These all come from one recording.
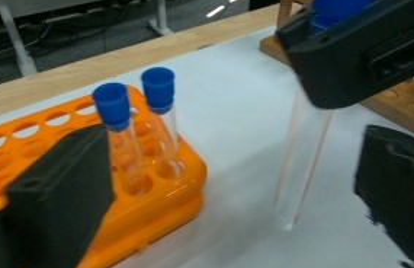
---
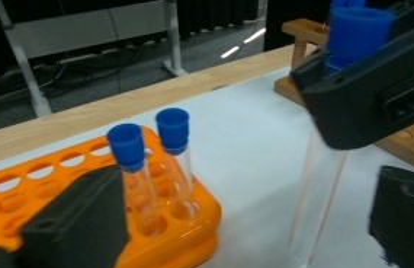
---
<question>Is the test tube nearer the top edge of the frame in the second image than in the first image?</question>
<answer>no</answer>
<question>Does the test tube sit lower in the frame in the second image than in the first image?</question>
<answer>yes</answer>
